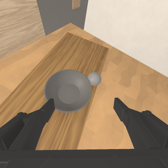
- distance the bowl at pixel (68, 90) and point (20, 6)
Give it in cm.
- Around 55.3 cm.
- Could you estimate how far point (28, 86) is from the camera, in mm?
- Around 229 mm.
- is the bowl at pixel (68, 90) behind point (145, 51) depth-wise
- No.
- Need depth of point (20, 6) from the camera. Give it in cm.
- Around 41.7 cm.
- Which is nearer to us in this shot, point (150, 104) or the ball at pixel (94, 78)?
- The ball at pixel (94, 78).
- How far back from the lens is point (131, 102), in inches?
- Around 10.5 in.
